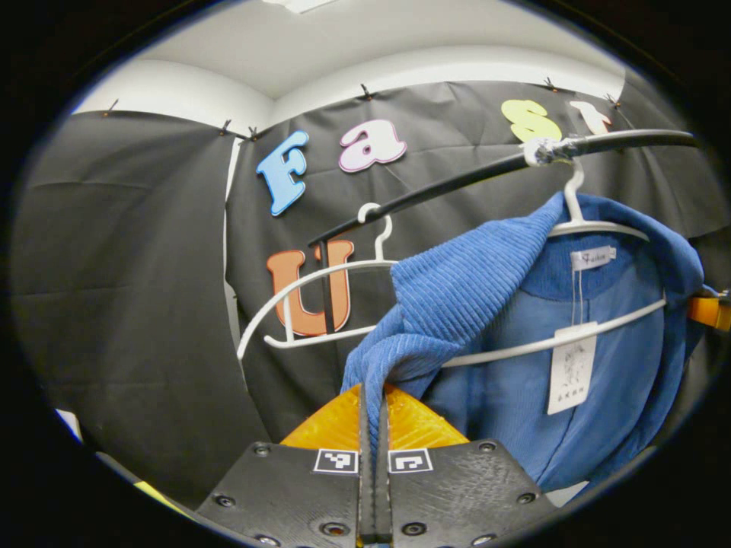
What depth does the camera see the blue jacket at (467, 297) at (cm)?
~12.0 cm.

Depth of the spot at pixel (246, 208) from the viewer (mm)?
~757 mm.

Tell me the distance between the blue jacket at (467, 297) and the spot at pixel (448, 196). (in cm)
~53.5 cm.

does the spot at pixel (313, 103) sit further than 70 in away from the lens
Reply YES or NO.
NO.

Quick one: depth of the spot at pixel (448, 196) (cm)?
~57.1 cm.

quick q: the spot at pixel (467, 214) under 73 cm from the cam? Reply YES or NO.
YES.

